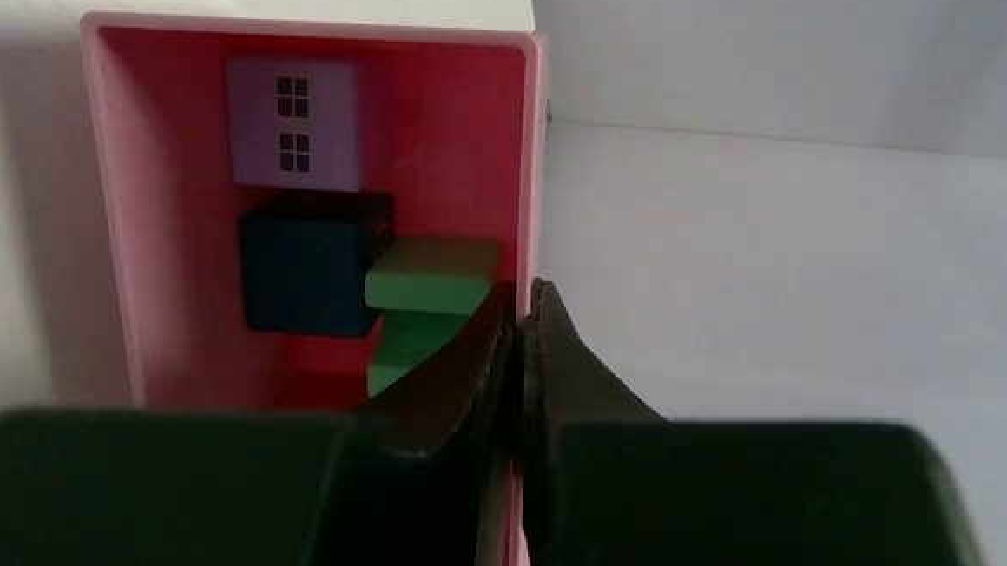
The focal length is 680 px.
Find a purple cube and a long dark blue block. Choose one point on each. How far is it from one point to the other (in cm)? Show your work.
Purple cube: pixel (296, 106), depth ≈ 14.3 cm
Long dark blue block: pixel (311, 245), depth ≈ 15.2 cm
Gap in the image plane ≈ 3.0 cm
Depth gap = 15.2 - 14.3 = 0.9 cm
Distance = √(gap in the image plane² + depth gap²) = √(3.0² + 0.9²) = 3.1 cm
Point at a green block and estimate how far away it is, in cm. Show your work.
Location: (441, 275)
Edges: (369, 272), (494, 278)
Size in pixels = √((494 - 369)² + (278 - 272)²) = 125 px
True size ≈ 2.9 cm
Distance from the camera = focal length · true size / size in pixels = 680 · 2.9 / 125 = 15.8 cm
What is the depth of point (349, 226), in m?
0.151
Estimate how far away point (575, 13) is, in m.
0.580
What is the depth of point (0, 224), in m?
0.115
